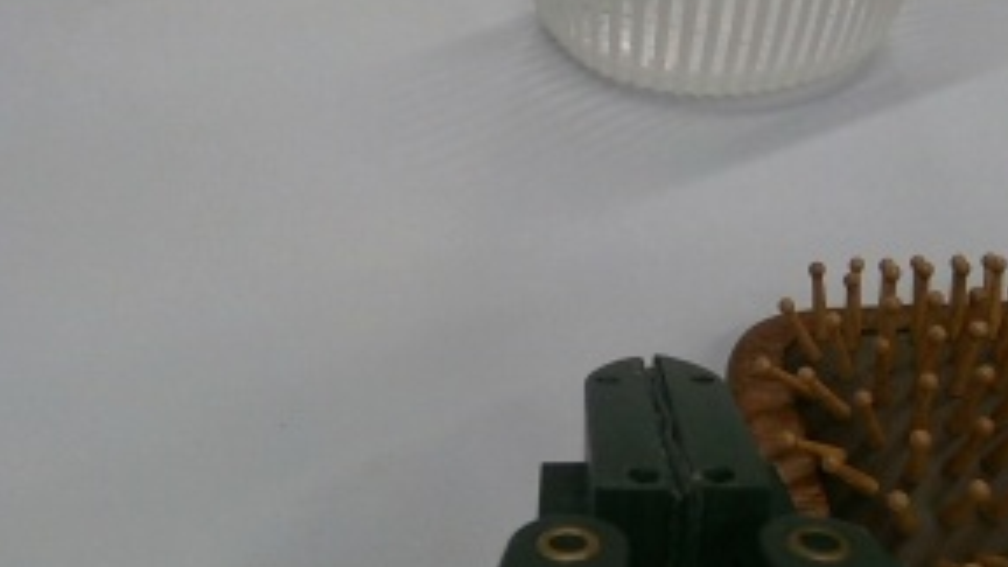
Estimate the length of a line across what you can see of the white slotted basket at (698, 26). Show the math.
Actual size ~ 10.8 cm
Edges: (547, 26), (887, 26)
Size in the image = 887 - 547 = 340 px
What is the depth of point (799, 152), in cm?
22.7
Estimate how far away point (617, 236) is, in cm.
20.2
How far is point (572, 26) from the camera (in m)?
0.237
